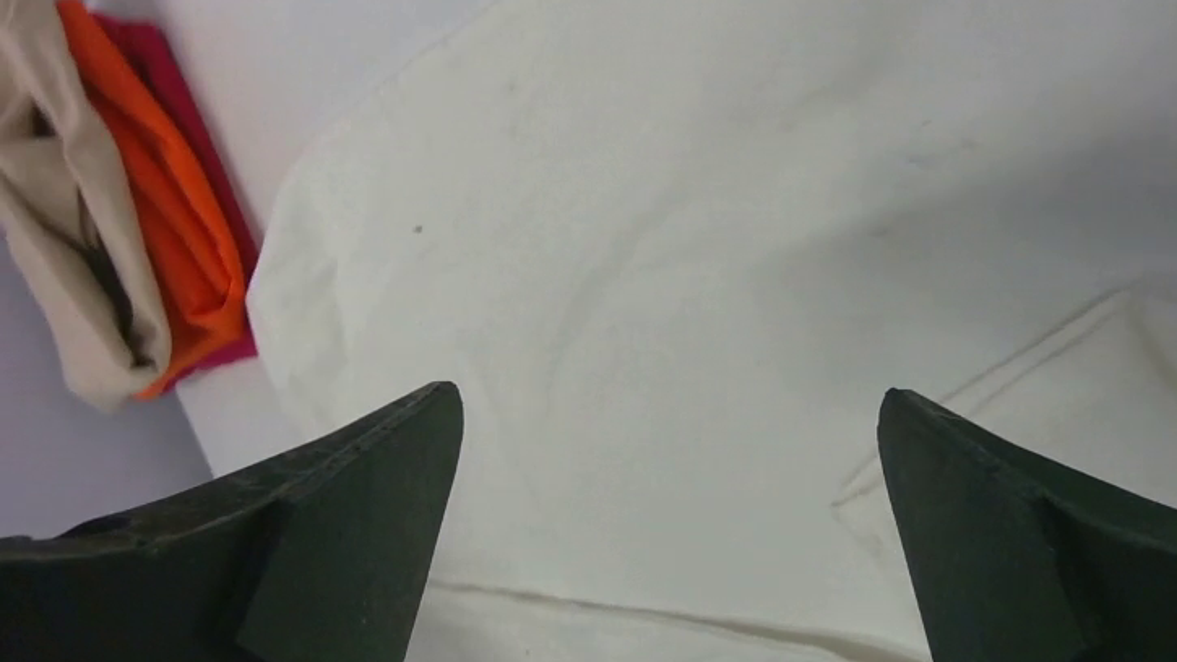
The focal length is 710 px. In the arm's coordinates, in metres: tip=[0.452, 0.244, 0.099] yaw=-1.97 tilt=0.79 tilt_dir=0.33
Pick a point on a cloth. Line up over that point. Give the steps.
Cloth: pixel (68, 221)
Where the gripper would land: (833, 300)
Offset right in the image ≈ -0.414 m
Offset up in the image ≈ -0.009 m (measured parallel to the ground, though from here the point appears above the landing spot)
Image right, in the arm's axes = (cos(yaw), sin(yaw)) = (cos(-1.97), sin(-1.97)) = (-0.389, -0.921)
Image up, in the arm's axes = (-sin(yaw), cos(yaw)) = (0.921, -0.389)
Move = offset right · image right + offset up · image up = -0.414 · (-0.389, -0.921) + (-0.009) · (0.921, -0.389) = (0.153, 0.385) m
Goal = tip + move = (0.452, 0.244) + (0.153, 0.385) = (0.605, 0.629) m
Distance to move = √(0.153² + 0.385²) = 0.414 m
Already lined up (within 0.02 m)? 0.414 ≥ 0.02, so no
